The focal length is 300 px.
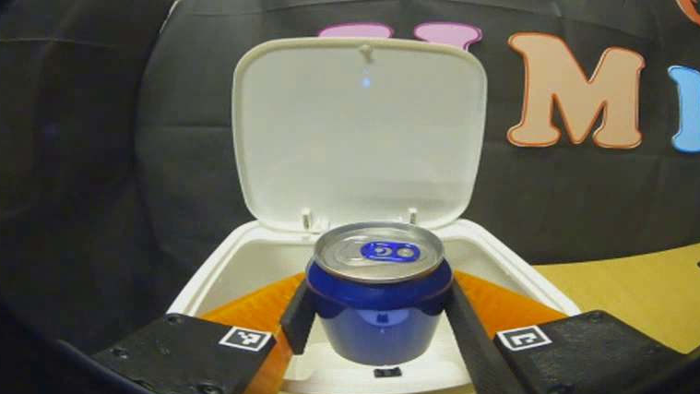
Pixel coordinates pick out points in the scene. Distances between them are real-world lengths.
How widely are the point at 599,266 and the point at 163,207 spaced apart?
1.118m

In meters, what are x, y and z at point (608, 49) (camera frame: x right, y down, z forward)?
(0.529, -0.326, 0.342)

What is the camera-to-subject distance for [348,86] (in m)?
0.198

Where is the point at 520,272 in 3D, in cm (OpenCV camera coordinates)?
(10.9, 6.1, 16.3)

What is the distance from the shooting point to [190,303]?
5.28 inches

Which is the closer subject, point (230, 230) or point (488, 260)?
point (488, 260)

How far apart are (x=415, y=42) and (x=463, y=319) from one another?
7.81 inches

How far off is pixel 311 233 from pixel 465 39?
48.0 centimetres

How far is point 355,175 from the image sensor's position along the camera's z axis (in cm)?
23.2

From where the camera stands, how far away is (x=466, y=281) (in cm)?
13.0

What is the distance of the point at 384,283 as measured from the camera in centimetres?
11.0

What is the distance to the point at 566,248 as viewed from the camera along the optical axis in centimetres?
54.7

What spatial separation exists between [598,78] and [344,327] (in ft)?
2.111

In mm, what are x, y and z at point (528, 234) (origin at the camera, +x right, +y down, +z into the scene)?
(393, 110, 559)

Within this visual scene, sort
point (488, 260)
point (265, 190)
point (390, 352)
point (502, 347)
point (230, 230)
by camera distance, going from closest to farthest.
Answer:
point (502, 347) < point (390, 352) < point (488, 260) < point (265, 190) < point (230, 230)

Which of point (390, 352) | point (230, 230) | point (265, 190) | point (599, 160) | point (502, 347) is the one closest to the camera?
point (502, 347)

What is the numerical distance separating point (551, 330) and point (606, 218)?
68.5cm

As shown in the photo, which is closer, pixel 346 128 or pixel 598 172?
pixel 346 128

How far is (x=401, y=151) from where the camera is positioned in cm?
22.1

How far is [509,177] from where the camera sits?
1.718 ft

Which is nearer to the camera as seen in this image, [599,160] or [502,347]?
[502,347]

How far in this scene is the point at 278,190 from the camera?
0.238 metres
